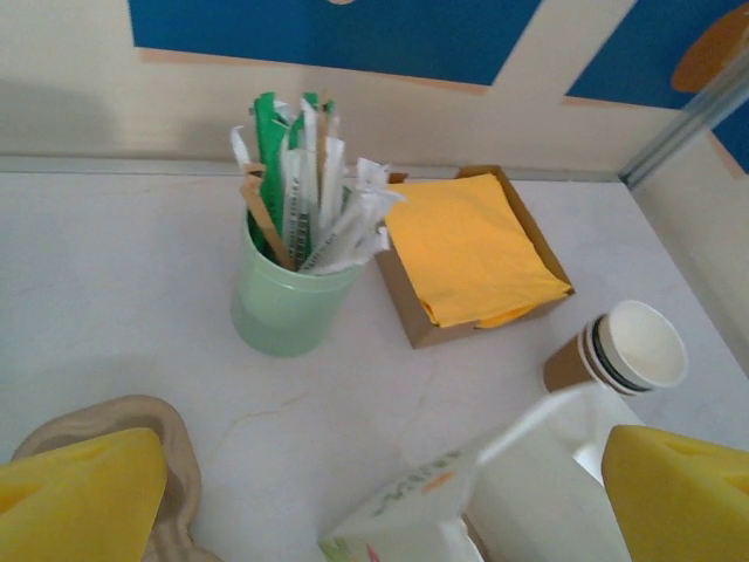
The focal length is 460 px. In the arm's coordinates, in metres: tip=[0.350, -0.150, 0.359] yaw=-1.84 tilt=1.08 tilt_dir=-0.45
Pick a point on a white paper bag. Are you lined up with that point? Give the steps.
White paper bag: at (527, 486)
Spot straight below the gripper: (246, 556)
Gap right in the image ≈ 0.167 m
Gap up in the image ≈ 0.035 m
Image right, in the arm's axes = (cos(yaw), sin(yaw)) = (cos(-1.84), sin(-1.84)) = (-0.266, -0.964)
Image up, in the arm's axes = (-sin(yaw), cos(yaw)) = (0.964, -0.266)
Move = gap right × image right + gap up × image up = 0.167 × (-0.266, -0.964) + 0.035 × (0.964, -0.266) = (-0.011, -0.170) m
New position = tip + move = (0.350, -0.150) + (-0.011, -0.170) = (0.339, -0.320) m
Distance to move = √((-0.011)² + (-0.170)²) = 0.170 m
Lined up (within 0.02 m)? 0.170 ≥ 0.02, so no
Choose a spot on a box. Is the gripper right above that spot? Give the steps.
Box: at (423, 333)
Spot straight below the gripper: (246, 556)
Gap right in the image ≈ 0.147 m
Gap up in the image ≈ 0.203 m
Image right, in the arm's axes = (cos(yaw), sin(yaw)) = (cos(-1.84), sin(-1.84)) = (-0.266, -0.964)
Image up, in the arm's axes = (-sin(yaw), cos(yaw)) = (0.964, -0.266)
Move = gap right × image right + gap up × image up = 0.147 × (-0.266, -0.964) + 0.203 × (0.964, -0.266) = (0.157, -0.196) m
New position = tip + move = (0.350, -0.150) + (0.157, -0.196) = (0.507, -0.346) m
Distance to move = √(0.157² + (-0.196)²) = 0.251 m
Lined up (within 0.02 m)? 0.251 ≥ 0.02, so no
